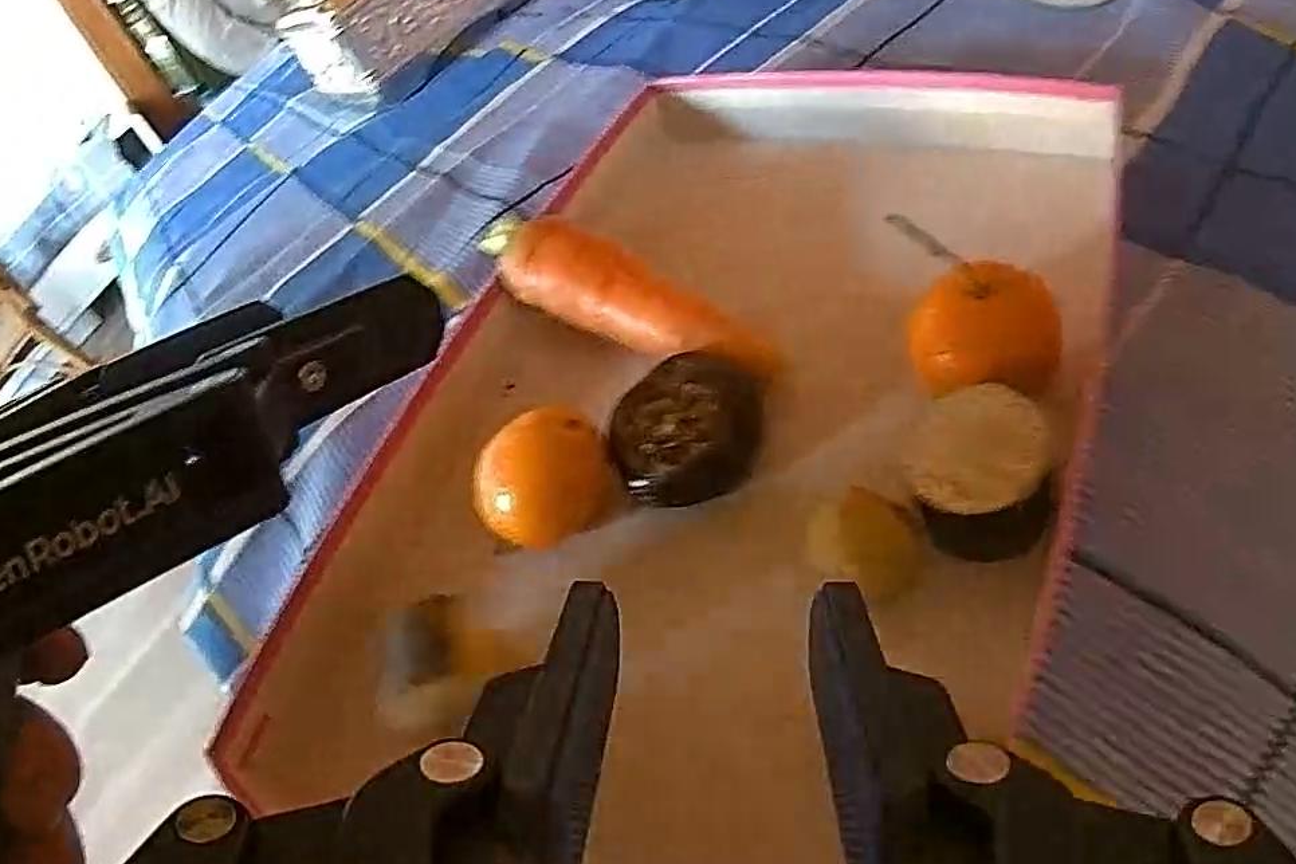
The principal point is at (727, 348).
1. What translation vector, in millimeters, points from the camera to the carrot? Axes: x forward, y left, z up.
(249, 30, 29)
